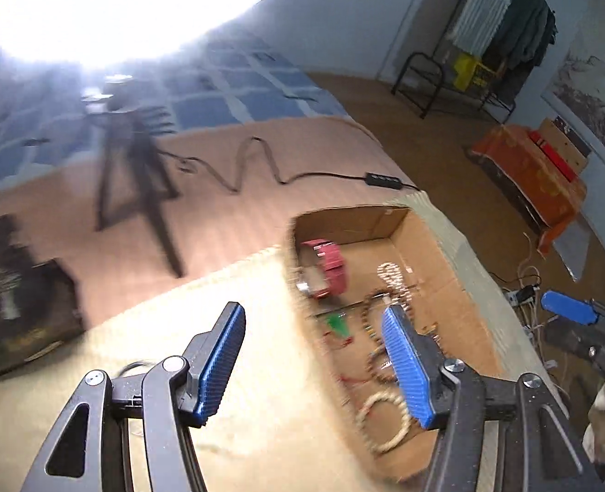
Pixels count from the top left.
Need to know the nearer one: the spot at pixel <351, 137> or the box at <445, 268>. the box at <445, 268>
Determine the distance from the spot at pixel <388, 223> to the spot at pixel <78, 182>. approximately 43.2 cm
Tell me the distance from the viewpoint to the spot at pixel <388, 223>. approximately 34.0 cm
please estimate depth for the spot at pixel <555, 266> approximately 105.9 cm
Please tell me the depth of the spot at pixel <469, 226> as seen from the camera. approximately 101.4 cm
